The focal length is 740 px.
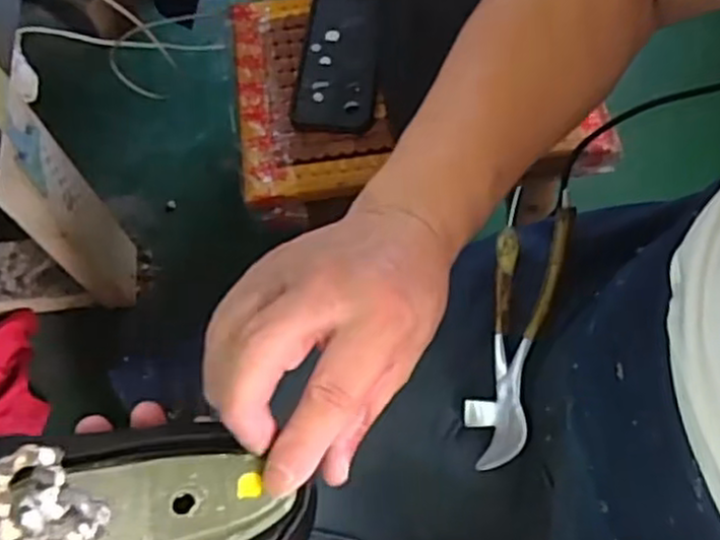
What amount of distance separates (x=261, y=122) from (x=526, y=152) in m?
0.408

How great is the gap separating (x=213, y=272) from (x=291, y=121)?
577 millimetres

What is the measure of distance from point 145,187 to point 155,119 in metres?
0.128

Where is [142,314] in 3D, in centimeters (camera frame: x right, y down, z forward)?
(-34.5, 7.0, 119.0)

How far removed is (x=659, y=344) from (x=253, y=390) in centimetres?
20.6

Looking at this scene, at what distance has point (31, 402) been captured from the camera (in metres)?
1.087

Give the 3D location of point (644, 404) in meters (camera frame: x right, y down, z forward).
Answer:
(0.141, 0.067, 0.365)

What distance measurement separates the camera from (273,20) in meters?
0.789

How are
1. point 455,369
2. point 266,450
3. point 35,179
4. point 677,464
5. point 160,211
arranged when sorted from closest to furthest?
1. point 266,450
2. point 677,464
3. point 455,369
4. point 35,179
5. point 160,211

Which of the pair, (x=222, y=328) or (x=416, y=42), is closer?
(x=222, y=328)

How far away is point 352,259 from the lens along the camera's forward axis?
314mm

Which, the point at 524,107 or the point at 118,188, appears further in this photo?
the point at 118,188

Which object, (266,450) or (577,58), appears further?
(577,58)

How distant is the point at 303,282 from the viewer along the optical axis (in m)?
0.303

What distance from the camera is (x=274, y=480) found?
0.936 ft

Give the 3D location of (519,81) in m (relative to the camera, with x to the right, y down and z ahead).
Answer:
(0.080, -0.094, 0.369)

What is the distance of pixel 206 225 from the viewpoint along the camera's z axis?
4.152 feet

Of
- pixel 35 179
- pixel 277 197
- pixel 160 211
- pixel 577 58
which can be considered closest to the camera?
pixel 577 58

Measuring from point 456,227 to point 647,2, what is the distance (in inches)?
6.34

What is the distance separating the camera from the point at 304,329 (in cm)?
29.0

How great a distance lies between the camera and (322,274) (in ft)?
1.000

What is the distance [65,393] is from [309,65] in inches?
25.96

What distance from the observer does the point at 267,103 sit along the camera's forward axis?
74.2cm
